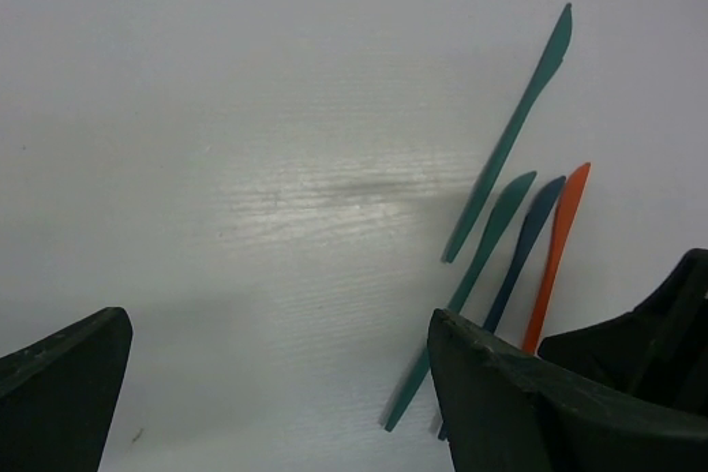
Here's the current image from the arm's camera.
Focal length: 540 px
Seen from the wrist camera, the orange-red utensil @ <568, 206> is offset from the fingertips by 0.183 meters to the right.
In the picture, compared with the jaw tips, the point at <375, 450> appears lower.
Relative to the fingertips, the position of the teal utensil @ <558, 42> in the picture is higher.
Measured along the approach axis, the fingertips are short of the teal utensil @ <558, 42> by 0.243 meters.
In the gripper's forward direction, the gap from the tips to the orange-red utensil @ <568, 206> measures 0.165 meters.
